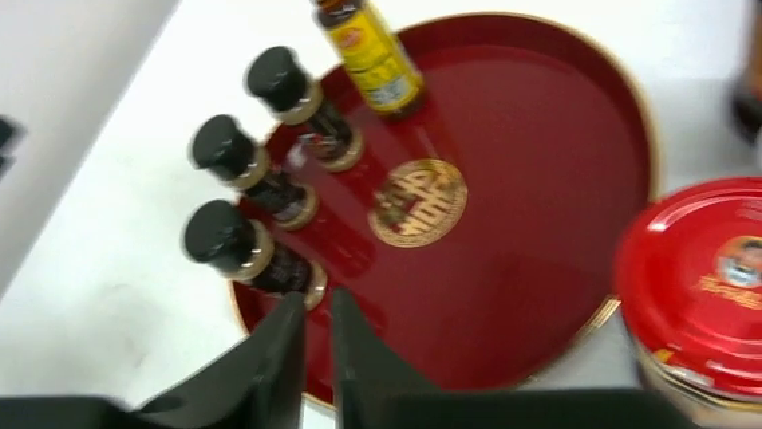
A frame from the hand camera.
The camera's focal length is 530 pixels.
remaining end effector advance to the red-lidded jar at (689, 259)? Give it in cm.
0.9 cm
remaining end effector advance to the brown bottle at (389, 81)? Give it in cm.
24.5 cm
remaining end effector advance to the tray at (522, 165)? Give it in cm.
17.4 cm
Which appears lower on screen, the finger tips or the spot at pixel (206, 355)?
the spot at pixel (206, 355)
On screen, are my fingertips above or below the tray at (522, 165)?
below
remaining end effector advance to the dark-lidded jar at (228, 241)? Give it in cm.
11.1 cm
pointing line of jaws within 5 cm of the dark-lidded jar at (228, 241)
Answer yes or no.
no
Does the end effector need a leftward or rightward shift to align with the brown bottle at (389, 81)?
right
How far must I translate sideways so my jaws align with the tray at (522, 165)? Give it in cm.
12.9 cm right
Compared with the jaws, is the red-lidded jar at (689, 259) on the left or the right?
right
